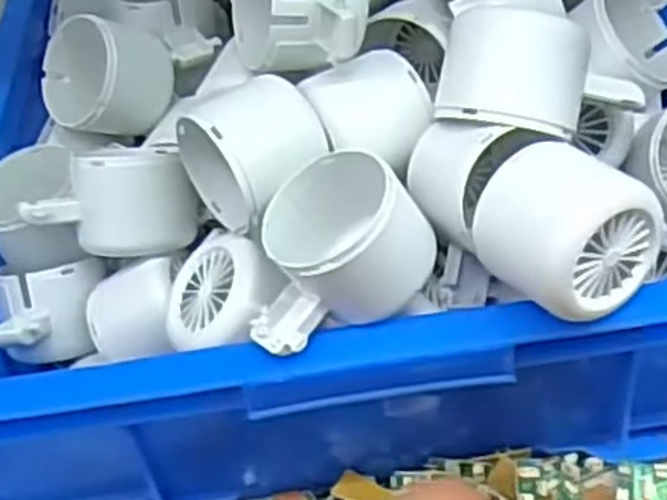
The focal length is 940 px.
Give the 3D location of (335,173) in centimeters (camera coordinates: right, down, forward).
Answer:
(0.1, -3.1, 38.0)

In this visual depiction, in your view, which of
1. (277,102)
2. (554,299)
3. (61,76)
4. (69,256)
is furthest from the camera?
(61,76)

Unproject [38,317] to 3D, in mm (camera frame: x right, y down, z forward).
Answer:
(-140, 32, 441)

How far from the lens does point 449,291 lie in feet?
1.315

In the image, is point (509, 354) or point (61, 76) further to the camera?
point (61, 76)

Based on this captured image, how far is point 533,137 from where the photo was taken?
36.4 cm

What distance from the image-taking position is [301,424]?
1.538 ft

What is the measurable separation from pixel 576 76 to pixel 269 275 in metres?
0.148

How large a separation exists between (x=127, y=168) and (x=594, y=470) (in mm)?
259

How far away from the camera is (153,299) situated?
42.0 centimetres

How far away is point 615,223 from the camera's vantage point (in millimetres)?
341

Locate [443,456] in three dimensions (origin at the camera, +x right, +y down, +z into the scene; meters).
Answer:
(0.053, 0.101, 0.460)

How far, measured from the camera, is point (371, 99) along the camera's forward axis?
15.75 inches

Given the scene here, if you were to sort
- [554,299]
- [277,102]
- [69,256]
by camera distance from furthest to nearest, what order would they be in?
[69,256] → [277,102] → [554,299]

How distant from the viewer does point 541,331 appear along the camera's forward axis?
1.246 feet

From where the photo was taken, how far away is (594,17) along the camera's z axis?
454mm

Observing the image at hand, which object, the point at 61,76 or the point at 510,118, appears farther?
the point at 61,76

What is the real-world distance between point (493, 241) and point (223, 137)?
0.374 feet

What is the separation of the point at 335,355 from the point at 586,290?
0.326 feet

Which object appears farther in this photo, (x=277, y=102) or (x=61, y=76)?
(x=61, y=76)

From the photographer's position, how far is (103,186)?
1.390ft

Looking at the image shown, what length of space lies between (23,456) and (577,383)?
27.0 cm

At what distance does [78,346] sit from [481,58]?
23.7 centimetres
